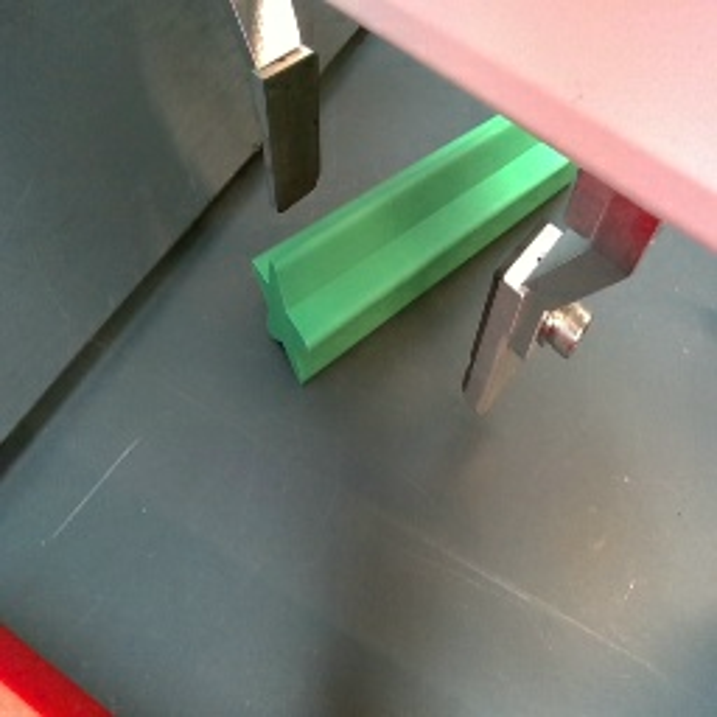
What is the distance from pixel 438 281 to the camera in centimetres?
17.1

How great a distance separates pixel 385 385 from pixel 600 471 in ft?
0.23

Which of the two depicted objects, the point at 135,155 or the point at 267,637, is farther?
the point at 135,155

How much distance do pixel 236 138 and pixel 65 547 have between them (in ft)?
0.44

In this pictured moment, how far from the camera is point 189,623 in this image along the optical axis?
112mm

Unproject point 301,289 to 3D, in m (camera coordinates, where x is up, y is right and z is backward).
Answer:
(0.016, -0.015, -0.134)

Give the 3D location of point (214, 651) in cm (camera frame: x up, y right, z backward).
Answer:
(-5.4, -3.4, -10.9)

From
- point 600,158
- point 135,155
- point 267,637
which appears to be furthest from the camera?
point 135,155

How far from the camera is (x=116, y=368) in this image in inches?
5.85

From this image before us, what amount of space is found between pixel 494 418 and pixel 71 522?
0.423 feet

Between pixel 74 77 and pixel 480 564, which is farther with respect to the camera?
pixel 74 77

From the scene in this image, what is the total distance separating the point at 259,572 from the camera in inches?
4.64

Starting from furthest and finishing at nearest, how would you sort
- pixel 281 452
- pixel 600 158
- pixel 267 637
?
pixel 281 452 > pixel 267 637 > pixel 600 158

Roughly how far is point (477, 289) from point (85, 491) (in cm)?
14.2

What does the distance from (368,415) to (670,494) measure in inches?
3.66

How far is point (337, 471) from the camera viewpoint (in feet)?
0.43

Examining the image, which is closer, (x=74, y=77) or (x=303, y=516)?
(x=303, y=516)

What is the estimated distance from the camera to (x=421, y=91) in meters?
0.24

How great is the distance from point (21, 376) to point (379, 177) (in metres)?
0.15

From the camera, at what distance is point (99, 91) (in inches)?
5.97

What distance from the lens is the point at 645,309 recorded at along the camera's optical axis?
16.7cm

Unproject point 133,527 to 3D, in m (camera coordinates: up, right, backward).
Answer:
(-0.035, -0.061, -0.123)

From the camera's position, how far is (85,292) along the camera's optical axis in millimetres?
144
